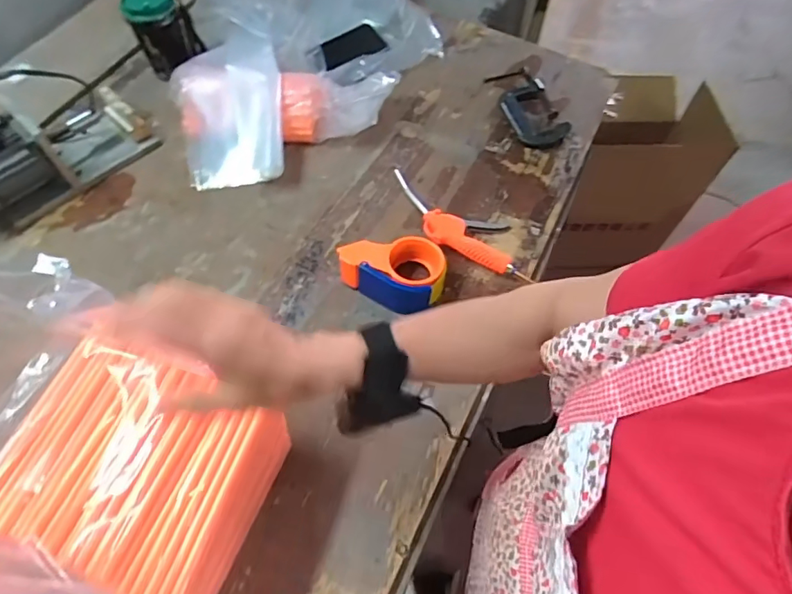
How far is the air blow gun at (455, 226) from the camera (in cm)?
77.0
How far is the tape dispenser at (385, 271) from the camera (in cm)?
70.7
